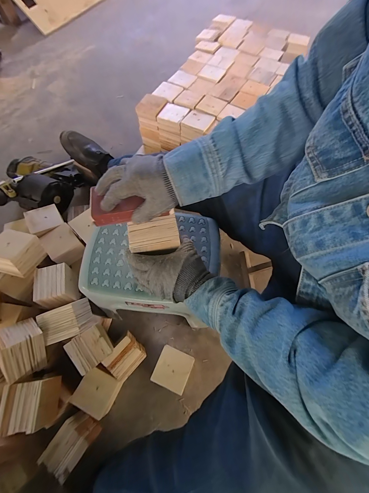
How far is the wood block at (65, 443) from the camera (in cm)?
56.6
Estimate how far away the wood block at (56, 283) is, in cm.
60.5
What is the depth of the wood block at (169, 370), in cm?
62.2
